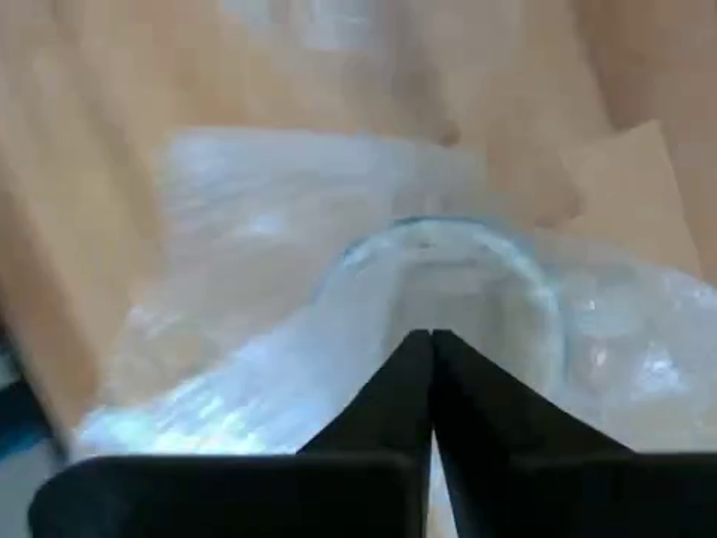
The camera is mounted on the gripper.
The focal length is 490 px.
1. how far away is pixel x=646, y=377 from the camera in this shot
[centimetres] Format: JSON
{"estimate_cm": 24.4}
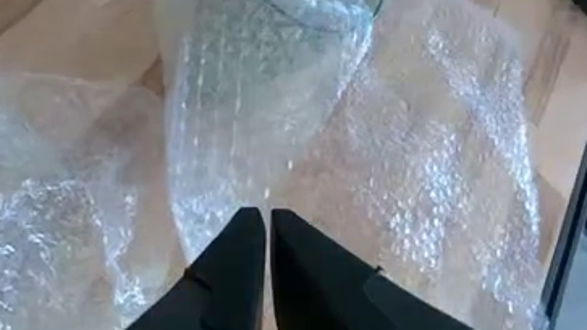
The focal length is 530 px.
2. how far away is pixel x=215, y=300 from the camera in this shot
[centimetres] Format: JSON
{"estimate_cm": 6.7}
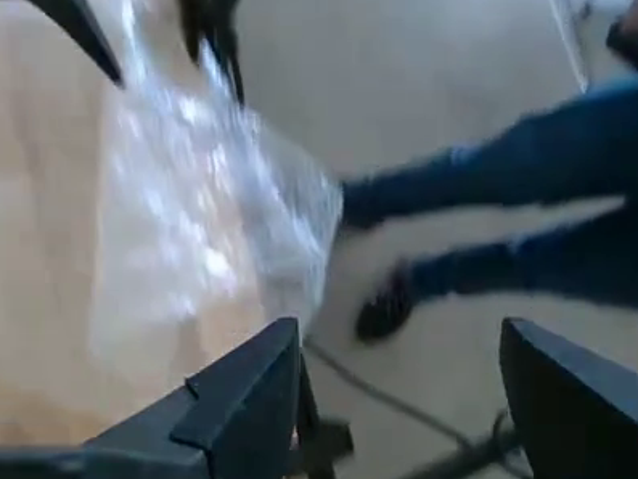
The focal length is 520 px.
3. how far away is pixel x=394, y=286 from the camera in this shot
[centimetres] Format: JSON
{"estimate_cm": 136.5}
